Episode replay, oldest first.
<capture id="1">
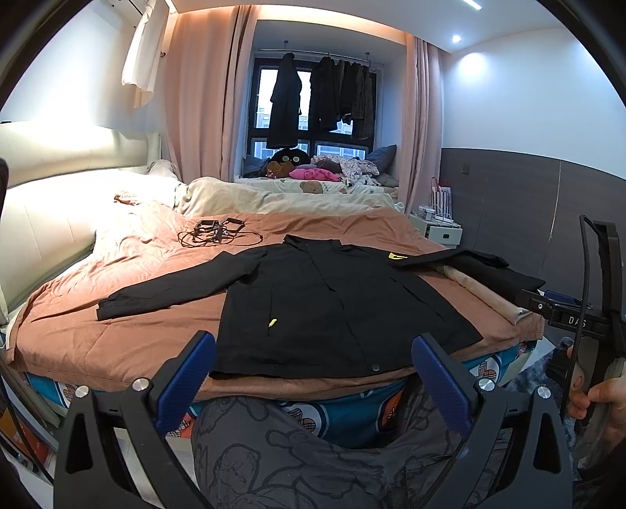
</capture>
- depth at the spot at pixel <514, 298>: 502 mm.
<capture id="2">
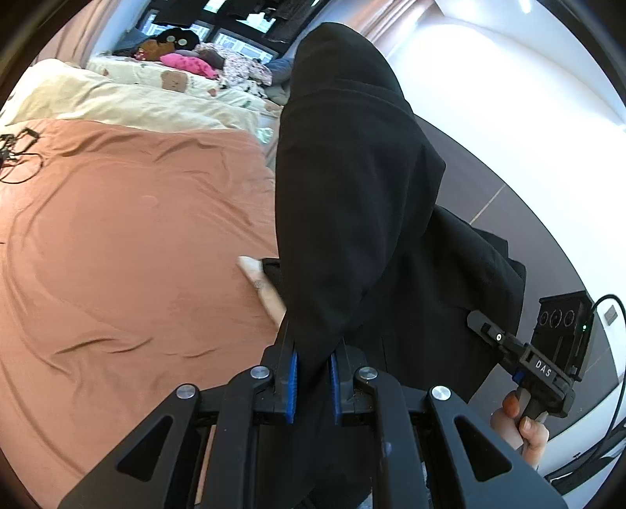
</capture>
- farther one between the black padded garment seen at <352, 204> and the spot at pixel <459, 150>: The spot at pixel <459, 150>.
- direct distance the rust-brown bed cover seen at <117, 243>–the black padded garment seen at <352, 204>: 485 mm.
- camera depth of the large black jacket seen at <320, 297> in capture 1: 588 mm.
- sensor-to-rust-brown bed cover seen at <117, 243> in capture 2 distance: 361 mm.
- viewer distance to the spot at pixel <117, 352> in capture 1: 329 mm.
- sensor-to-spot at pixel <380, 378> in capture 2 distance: 68 mm.
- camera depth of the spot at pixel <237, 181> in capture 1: 1832 mm.
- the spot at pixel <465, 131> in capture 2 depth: 1051 mm.
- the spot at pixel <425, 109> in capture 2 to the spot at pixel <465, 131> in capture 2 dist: 328 mm.
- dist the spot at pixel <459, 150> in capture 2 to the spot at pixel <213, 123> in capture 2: 1288 mm.
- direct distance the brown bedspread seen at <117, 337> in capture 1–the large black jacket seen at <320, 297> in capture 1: 487 mm.
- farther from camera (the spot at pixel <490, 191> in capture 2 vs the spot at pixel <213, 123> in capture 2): The spot at pixel <490, 191> in capture 2.
